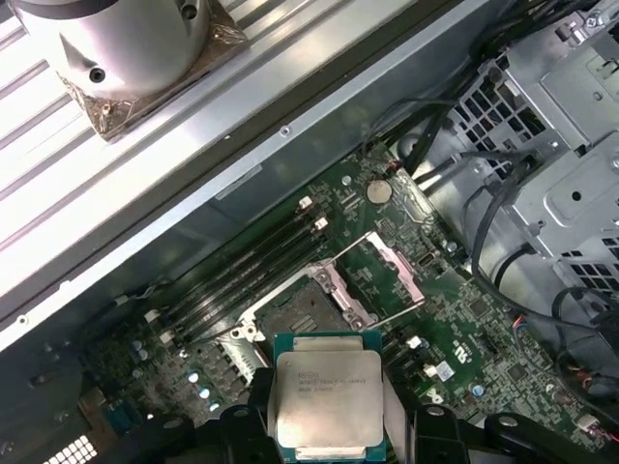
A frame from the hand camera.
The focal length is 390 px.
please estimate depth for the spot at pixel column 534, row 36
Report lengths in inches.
9.6
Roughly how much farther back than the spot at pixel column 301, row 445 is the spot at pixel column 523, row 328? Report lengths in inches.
6.1
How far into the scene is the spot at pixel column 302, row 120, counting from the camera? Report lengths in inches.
6.6
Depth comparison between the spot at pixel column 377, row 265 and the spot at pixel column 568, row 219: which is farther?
spot at pixel column 377, row 265
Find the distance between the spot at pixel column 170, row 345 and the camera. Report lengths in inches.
11.5
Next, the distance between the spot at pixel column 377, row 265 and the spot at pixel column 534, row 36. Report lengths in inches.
7.4
